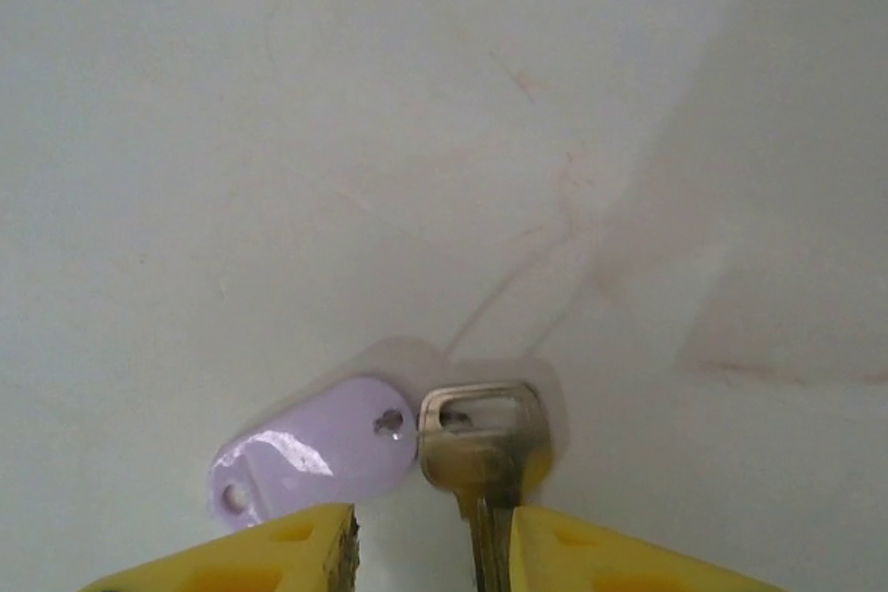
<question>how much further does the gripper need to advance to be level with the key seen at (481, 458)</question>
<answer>0.018 metres</answer>
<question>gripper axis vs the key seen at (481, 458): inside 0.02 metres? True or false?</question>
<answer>True</answer>
